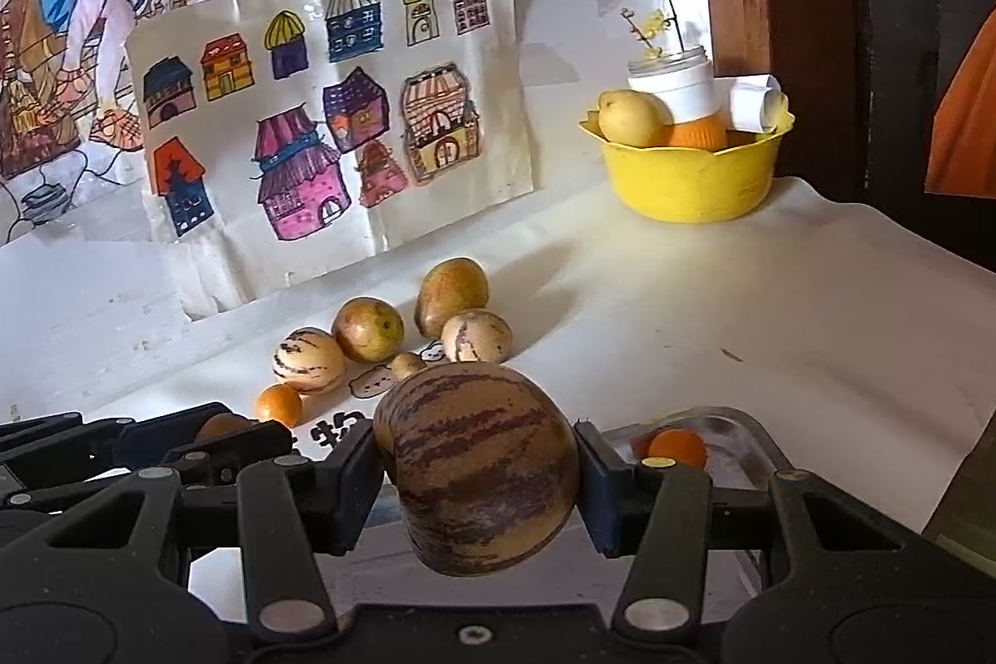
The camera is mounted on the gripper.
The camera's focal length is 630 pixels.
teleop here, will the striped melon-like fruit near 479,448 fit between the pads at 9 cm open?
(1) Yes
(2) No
1
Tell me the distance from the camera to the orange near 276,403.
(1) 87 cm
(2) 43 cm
2
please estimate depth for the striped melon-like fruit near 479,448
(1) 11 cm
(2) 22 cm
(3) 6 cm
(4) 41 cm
1
